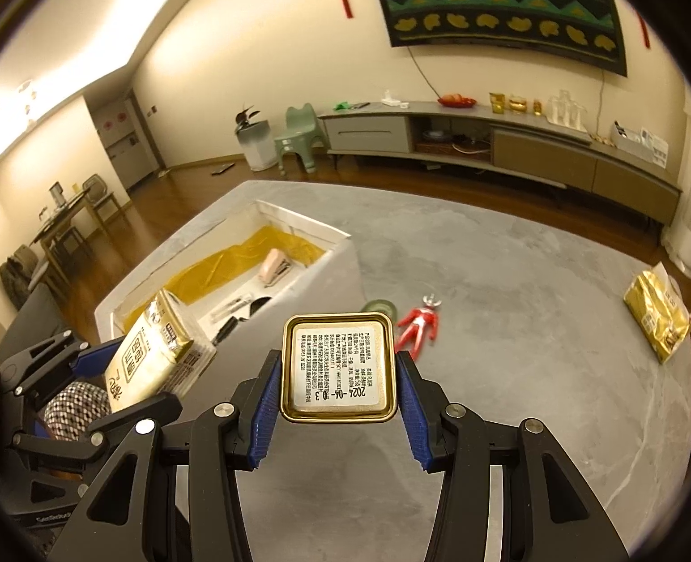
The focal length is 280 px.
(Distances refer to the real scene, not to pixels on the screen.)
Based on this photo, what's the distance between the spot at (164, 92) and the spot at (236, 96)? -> Roughly 1.747 m.
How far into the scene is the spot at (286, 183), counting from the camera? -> Roughly 0.751 m.
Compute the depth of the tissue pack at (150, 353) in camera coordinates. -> Roughly 0.117 m.
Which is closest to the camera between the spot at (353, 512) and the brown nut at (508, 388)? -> Brown nut not found.
